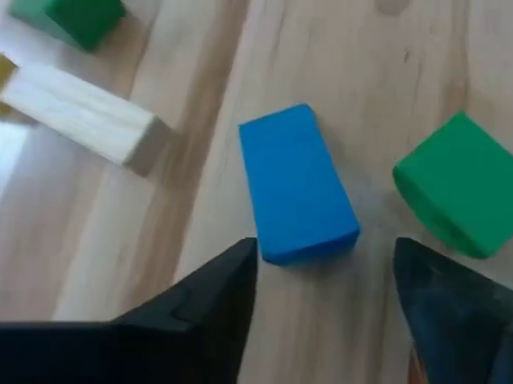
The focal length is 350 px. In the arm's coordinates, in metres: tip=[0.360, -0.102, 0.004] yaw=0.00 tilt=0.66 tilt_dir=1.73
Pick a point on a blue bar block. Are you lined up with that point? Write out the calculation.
Blue bar block: at (296, 197)
Going straight down, the gripper lands at: (330, 255)
Gap right in the picture ≈ -0.010 m
Gap up in the picture ≈ 0.018 m
Picture right, in the arm's axes = (cos(yaw), sin(yaw)) = (cos(0.00), sin(0.00)) = (1.000, 0.000)
Picture up, in the arm's axes = (-sin(yaw), cos(yaw)) = (0.000, 1.000)
Move = gap right × picture right + gap up × picture up = -0.010 × (1.000, 0.000) + 0.018 × (0.000, 1.000) = (-0.010, 0.018) m
Goal = tip + move = (0.360, -0.102) + (-0.010, 0.018) = (0.350, -0.084) m
Length of the move = √((-0.010)² + 0.018²) = 0.021 m
Lined up (within 0.02 m)? 0.021 ≥ 0.02, so no
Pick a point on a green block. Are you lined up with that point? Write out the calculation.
Green block: at (471, 197)
Going straight down, the gripper lands at: (330, 255)
Gap right in the picture ≈ 0.044 m
Gap up in the picture ≈ 0.016 m
Picture right, in the arm's axes = (cos(yaw), sin(yaw)) = (cos(0.00), sin(0.00)) = (1.000, 0.000)
Picture up, in the arm's axes = (-sin(yaw), cos(yaw)) = (0.000, 1.000)
Move = gap right × picture right + gap up × picture up = 0.044 × (1.000, 0.000) + 0.016 × (0.000, 1.000) = (0.044, 0.016) m
Goal = tip + move = (0.360, -0.102) + (0.044, 0.016) = (0.404, -0.086) m
Length of the move = √(0.044² + 0.016²) = 0.047 m
Lined up (within 0.02 m)? 0.047 ≥ 0.02, so no
